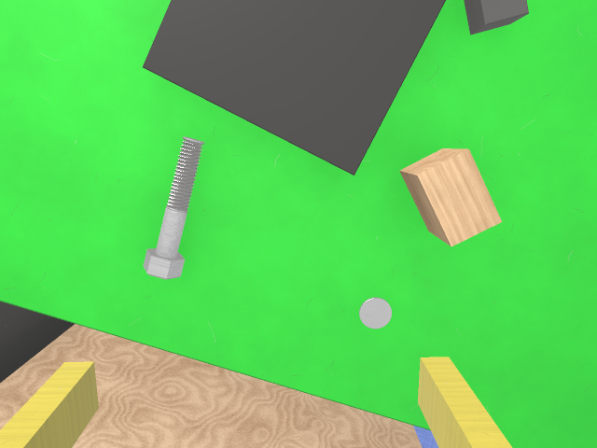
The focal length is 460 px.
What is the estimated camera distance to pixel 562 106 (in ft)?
1.100

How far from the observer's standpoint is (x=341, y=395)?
37.5cm

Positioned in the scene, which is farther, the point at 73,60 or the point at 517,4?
the point at 73,60

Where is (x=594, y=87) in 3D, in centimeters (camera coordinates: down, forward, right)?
(-9.8, 33.3, 21.3)

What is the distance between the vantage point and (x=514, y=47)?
0.329m

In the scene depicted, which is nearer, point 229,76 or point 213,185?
point 229,76

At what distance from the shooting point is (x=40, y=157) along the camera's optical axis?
1.128 ft

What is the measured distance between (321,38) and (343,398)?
27.3 centimetres

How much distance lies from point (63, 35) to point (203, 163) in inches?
5.22

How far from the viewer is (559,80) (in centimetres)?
33.2

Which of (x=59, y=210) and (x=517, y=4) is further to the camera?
(x=59, y=210)

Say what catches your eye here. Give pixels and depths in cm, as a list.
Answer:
- bolt [174, 216]: 33.0 cm
- block [451, 195]: 29.2 cm
- coin [375, 313]: 36.1 cm

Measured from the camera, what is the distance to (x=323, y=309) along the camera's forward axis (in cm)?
36.2

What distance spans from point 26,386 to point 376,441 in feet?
1.625

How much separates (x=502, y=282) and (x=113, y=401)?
0.506 m

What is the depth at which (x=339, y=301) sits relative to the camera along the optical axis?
1.185ft

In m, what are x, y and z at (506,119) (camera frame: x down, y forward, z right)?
(-0.077, 0.337, 0.151)

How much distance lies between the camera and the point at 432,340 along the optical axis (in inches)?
14.42
